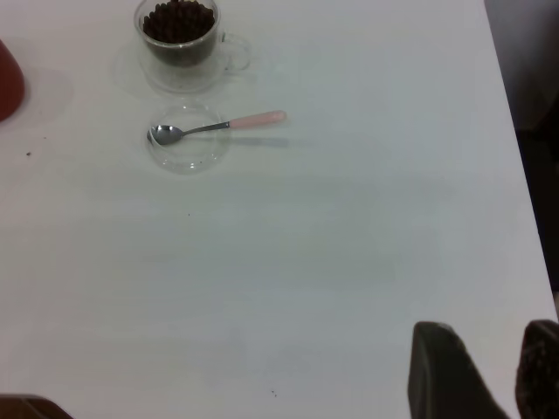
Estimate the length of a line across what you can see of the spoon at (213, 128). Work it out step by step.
Real span ≈ 13.7 cm
Edge pixels: (152, 136), (280, 120)
Span in pixels = √((280 − 152)² + (136 − 120)²) = 129 px
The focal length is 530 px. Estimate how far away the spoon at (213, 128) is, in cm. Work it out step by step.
Distance from the camera = focal length × real span / span in pixels = 530 × 13.7 / 129 = 56.3 cm
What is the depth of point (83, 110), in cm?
58.7
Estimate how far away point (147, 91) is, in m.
0.601
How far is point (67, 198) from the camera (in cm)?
53.4
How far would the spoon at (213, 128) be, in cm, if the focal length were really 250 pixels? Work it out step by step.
Distance from the camera = focal length × real span / span in pixels = 250 × 13.7 / 129 = 26.6 cm
